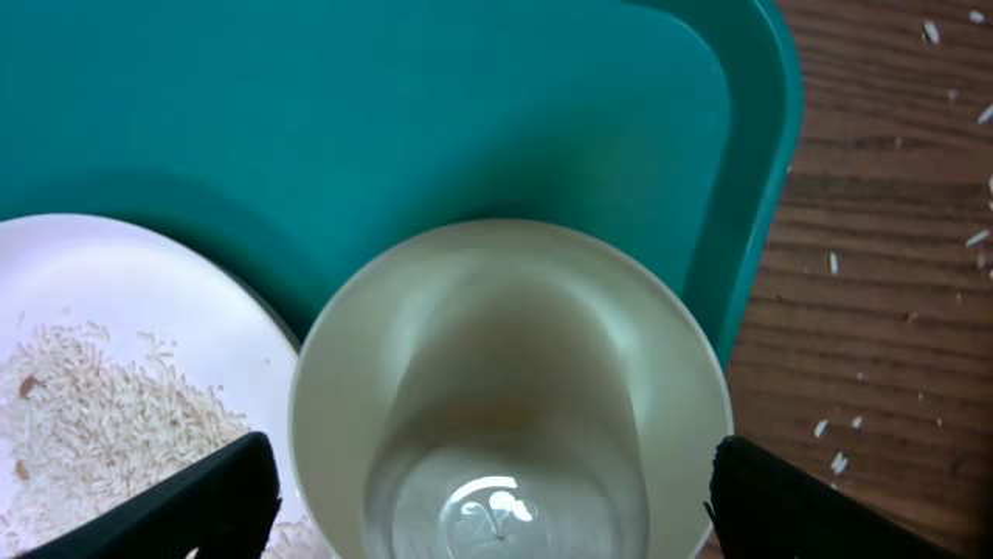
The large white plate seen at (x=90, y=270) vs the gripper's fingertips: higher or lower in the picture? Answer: Higher
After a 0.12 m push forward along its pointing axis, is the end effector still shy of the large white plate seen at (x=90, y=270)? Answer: No
